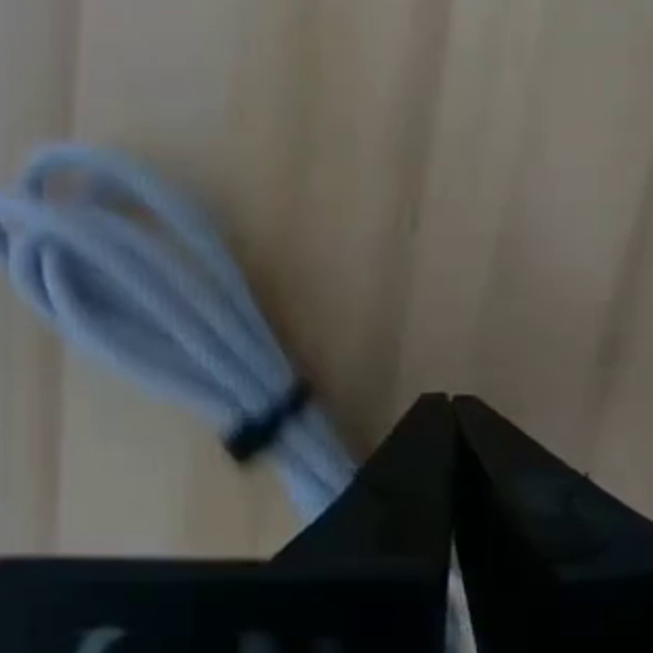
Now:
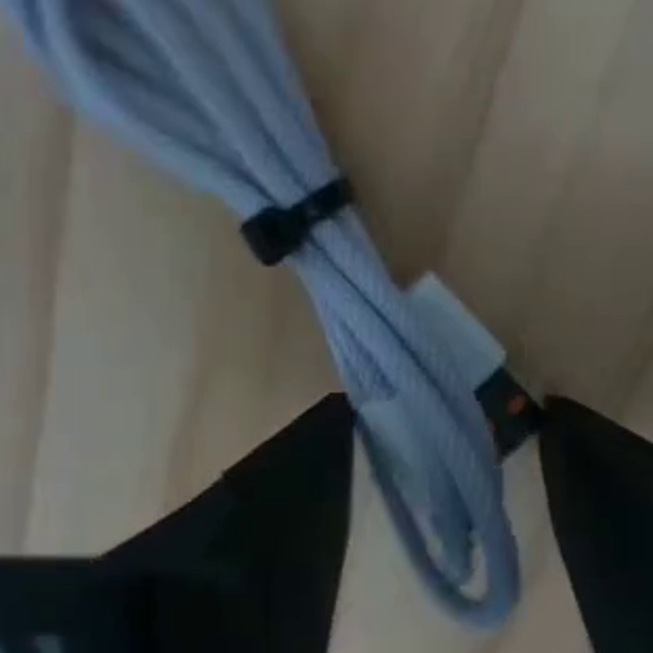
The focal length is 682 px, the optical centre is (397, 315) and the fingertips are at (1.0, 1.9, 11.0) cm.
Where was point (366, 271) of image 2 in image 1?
[326, 463]
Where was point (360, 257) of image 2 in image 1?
[321, 451]
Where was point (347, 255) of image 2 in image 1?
[310, 450]
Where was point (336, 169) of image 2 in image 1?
[295, 373]
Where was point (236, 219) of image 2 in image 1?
[212, 424]
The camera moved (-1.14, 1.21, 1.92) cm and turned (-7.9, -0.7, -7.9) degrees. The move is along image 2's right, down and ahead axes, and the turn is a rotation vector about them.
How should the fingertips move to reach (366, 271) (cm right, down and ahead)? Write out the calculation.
Same point in image 1: (326, 463)
Lens distortion: small
Corrected for the turn = (326, 463) rotated by (7.9, 0.7, 7.9) degrees = (323, 357)
Shift in y = 357 - 271 = 86 px
Pixels from centre = 357 - 315 = 42 px
Depth = (focal length × move down - pixels from centre × move ahead) / shift = (682 × 1.21 - 42 × 1.92) / 86 = (825.22 - 80.64) / 86 = 744.58 / 86 = 8.7 cm
Right of the camera = (x - centre x) × depth / focal length = (366 - 397) × 8.7 / 682 = -0.4 cm
Down from the camera = (y - centre y) × depth / focal length = (271 - 315) × 8.7 / 682 = -0.6 cm
From the fingertips = (right, down, depth) - fingertips = (-0.4, -0.6, 8.7) - (1.0, 1.9, 11.0) = (-1.4, -2.5, -2.3) cm
Between the fingers? no
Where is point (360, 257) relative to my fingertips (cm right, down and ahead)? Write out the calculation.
Same point in image 1: (321, 451)
Lens distortion: small
Corrected for the turn = (321, 451) rotated by (7.9, 0.7, 7.9) degrees = (319, 345)
Shift in y = 345 - 257 = 88 px
Pixels from centre = 345 - 315 = 30 px
Depth = (focal length × move down - pixels from centre × move ahead) / shift = (682 × 1.21 - 30 × 1.92) / 88 = (825.22 - 57.6) / 88 = 767.62 / 88 = 8.7 cm
Right of the camera = (x - centre x) × depth / focal length = (360 - 397) × 8.7 / 682 = -0.5 cm
Down from the camera = (y - centre y) × depth / focal length = (257 - 315) × 8.7 / 682 = -0.7 cm
From the fingertips = (right, down, depth) - fingertips = (-0.5, -0.7, 8.7) - (1.0, 1.9, 11.0) = (-1.5, -2.6, -2.3) cm
Between the fingers? no
